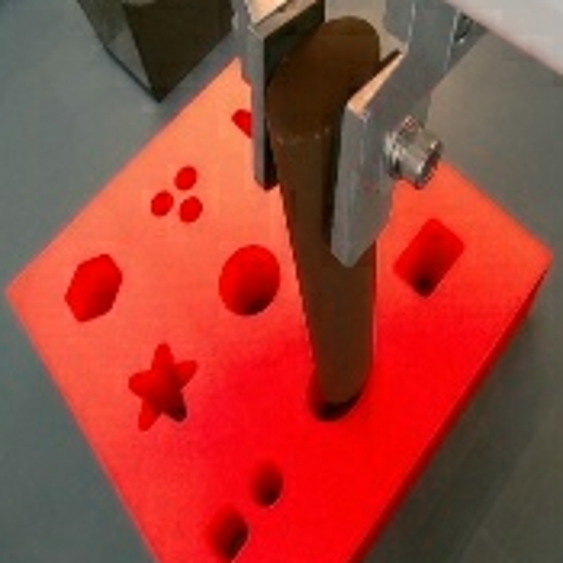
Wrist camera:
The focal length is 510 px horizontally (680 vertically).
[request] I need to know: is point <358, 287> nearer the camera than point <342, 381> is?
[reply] Yes.
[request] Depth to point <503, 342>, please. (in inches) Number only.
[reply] 10.9
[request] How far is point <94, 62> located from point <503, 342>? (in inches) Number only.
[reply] 15.2
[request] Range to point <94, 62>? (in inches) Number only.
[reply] 18.1
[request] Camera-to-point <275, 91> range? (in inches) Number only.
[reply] 5.1
